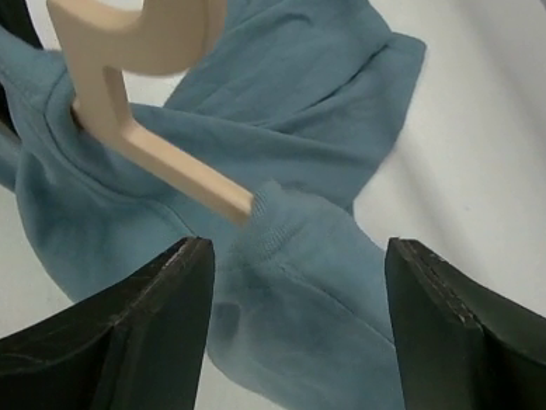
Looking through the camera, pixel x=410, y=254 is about 12.3 cm away.
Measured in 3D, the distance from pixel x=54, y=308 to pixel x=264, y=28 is 30.1 cm.
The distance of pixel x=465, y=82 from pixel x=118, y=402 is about 55.6 cm.
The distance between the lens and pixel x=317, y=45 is 51.2 cm.
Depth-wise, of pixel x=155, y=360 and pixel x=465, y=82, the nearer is pixel x=155, y=360.
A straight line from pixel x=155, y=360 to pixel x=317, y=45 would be 45.5 cm long.
